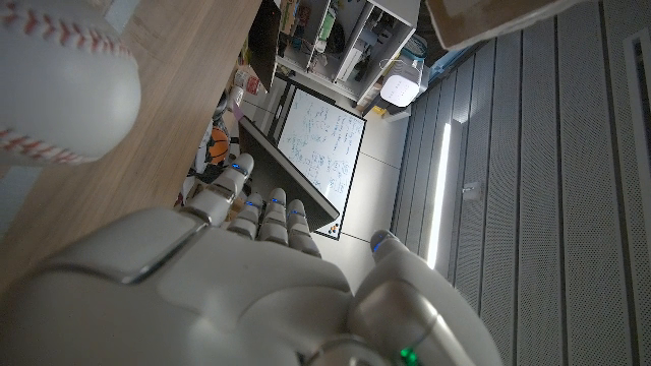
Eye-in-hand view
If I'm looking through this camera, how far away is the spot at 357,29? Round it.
1.9 m
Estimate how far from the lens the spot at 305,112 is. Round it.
2.2 m
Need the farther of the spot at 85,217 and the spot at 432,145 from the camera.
The spot at 432,145
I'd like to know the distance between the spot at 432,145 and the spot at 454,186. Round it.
0.5 m
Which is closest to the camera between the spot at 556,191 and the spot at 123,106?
The spot at 123,106
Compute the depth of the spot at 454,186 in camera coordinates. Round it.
1.8 m
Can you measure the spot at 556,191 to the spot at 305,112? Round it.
1.8 m
